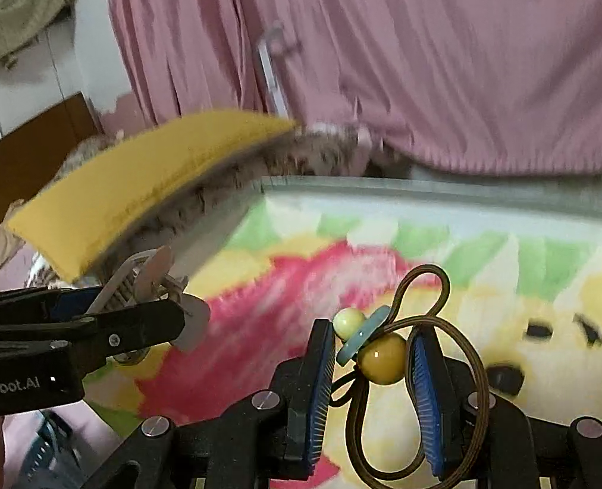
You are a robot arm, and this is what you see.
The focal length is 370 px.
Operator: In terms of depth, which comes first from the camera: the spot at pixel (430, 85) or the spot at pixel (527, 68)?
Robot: the spot at pixel (527, 68)
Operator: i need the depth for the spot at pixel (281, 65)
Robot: 123.9 centimetres
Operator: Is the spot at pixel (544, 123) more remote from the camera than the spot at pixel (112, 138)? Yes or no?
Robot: no
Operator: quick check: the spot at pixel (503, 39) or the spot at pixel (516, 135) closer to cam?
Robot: the spot at pixel (503, 39)
